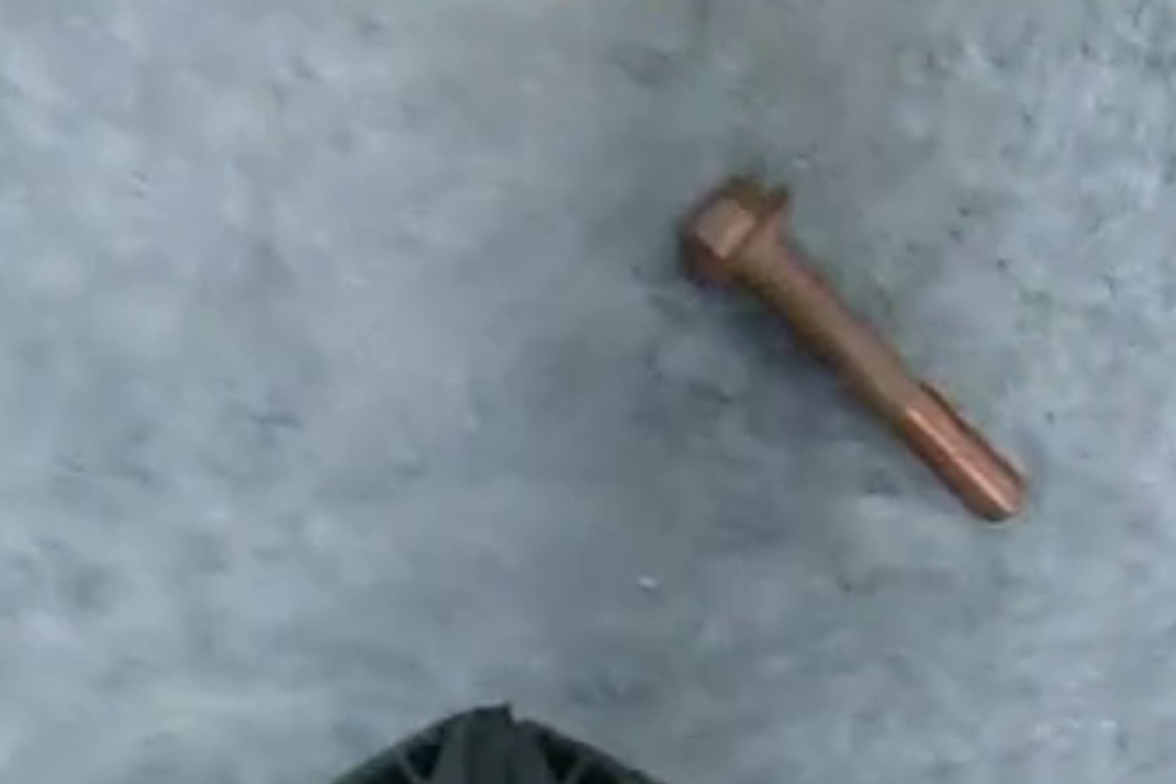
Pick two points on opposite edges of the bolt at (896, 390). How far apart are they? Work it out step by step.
Actual size ≈ 7.6 cm
Endpoints: (704, 198), (1018, 512)
Size in the image = √((1018 − 704)² + (512 − 198)²) = 444 px
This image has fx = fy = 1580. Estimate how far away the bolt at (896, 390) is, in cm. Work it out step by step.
Depth = focal length × actual size ÷ size in the image = 1580 × 7.6 ÷ 444 = 27.0 cm
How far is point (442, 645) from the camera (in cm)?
24.9
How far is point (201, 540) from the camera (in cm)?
24.1
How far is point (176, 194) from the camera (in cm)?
24.4
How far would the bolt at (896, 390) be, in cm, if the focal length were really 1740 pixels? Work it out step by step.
Depth = focal length × actual size ÷ size in the image = 1740 × 7.6 ÷ 444 = 29.8 cm
